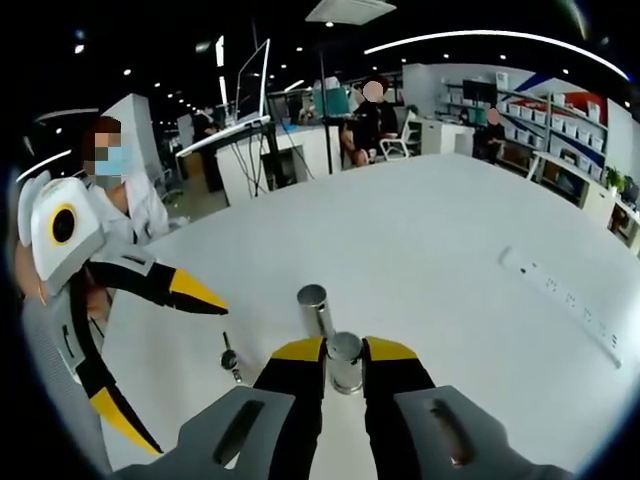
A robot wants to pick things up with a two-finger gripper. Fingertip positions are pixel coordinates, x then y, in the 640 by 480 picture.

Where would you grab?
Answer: [[227, 377], [271, 378]]

